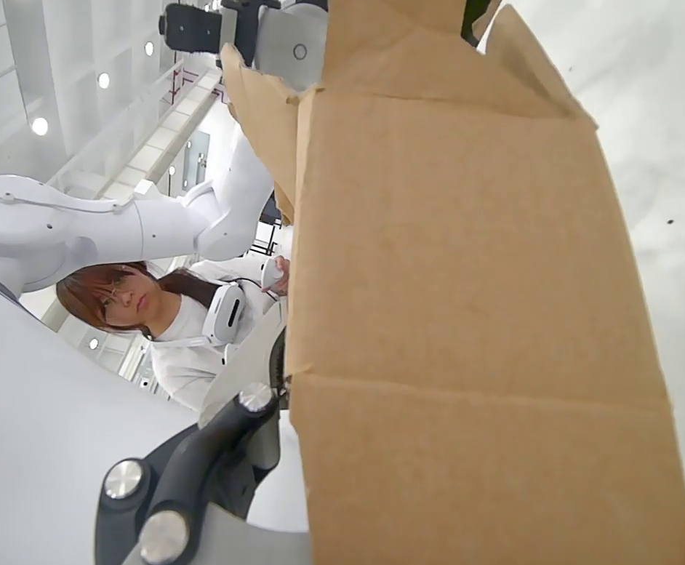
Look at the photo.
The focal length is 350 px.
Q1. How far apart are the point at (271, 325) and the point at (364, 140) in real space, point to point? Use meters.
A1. Estimated: 0.061 meters.

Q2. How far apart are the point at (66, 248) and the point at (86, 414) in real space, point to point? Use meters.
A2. Estimated: 0.238 meters.

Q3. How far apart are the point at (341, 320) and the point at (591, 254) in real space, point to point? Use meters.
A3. Estimated: 0.054 meters.

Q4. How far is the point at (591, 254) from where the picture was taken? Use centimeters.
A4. Somewhere near 7.3 centimeters.

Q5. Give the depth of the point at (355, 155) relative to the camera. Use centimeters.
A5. That's 8.0 centimeters.

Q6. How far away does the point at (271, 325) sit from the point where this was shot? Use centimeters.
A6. Looks like 10.9 centimeters.

